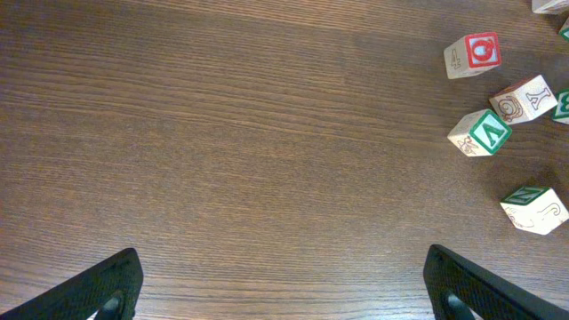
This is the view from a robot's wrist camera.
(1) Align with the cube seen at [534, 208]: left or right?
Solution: right
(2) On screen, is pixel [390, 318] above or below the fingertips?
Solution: below
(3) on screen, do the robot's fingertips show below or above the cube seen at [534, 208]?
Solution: below
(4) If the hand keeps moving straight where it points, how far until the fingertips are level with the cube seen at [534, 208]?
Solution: ~5.3 in
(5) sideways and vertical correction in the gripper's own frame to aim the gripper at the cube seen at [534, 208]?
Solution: 8.5 in right, 2.9 in down
